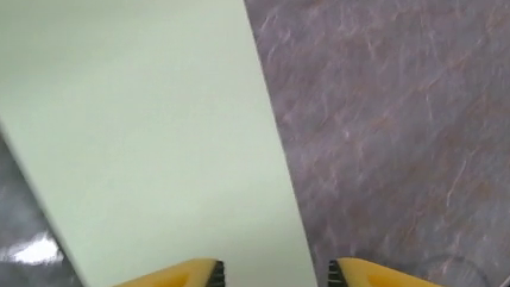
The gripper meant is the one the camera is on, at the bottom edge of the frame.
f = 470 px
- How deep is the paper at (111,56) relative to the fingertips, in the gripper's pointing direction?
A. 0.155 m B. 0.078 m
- B
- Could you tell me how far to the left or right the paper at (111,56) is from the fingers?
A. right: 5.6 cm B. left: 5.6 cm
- B
